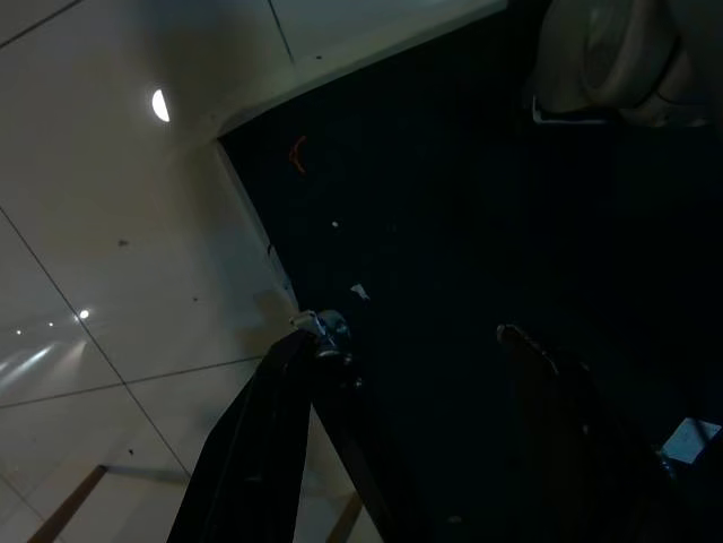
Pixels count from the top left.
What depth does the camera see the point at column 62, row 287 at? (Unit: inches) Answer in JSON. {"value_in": 33.6}
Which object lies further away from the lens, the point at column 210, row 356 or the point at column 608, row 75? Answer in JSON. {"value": "point at column 210, row 356"}
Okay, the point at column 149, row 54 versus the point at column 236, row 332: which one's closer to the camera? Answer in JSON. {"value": "point at column 149, row 54"}
